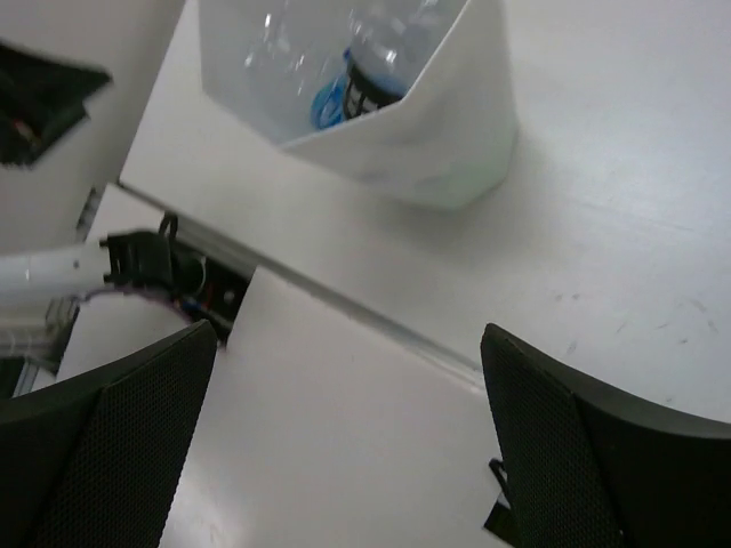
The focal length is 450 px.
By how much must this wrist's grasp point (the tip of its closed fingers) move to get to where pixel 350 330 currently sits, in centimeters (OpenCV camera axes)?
(-1.3, 4.5, 40.8)

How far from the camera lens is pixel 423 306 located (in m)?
0.523

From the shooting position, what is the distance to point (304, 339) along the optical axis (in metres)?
0.587

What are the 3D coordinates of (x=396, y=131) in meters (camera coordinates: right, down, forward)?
(0.019, -0.092, 0.277)

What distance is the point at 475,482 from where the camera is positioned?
1.546 feet

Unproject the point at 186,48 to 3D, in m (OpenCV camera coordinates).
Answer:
(-0.310, -0.402, 0.766)

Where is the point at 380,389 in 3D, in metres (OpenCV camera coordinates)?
(0.018, 0.129, 0.530)

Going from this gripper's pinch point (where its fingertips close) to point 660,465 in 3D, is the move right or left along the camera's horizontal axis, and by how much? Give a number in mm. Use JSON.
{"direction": "right", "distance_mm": 45}

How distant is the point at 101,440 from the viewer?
0.282ft

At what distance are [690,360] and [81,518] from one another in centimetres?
47.3

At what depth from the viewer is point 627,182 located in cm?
43.9

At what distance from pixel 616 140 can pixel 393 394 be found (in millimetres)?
360

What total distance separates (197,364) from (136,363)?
0.101 feet

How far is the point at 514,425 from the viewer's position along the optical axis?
11.5 centimetres

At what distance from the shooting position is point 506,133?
1.362 feet

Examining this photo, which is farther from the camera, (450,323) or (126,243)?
(126,243)

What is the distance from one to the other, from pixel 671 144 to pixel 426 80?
0.316 m

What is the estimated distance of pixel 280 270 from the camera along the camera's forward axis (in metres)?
0.624

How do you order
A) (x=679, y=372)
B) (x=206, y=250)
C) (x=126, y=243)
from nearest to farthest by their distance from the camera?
(x=679, y=372)
(x=126, y=243)
(x=206, y=250)

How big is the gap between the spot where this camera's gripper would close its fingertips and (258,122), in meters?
0.235

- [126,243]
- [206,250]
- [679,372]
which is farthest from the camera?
[206,250]

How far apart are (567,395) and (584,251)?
1.347ft

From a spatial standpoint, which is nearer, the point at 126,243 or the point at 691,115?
the point at 691,115

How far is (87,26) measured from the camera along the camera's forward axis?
71.2 centimetres

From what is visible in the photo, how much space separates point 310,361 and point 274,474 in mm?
158

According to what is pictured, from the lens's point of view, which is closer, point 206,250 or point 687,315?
point 687,315

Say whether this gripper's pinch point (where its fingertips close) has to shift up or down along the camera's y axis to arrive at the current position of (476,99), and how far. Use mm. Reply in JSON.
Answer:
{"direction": "up", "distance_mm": 144}
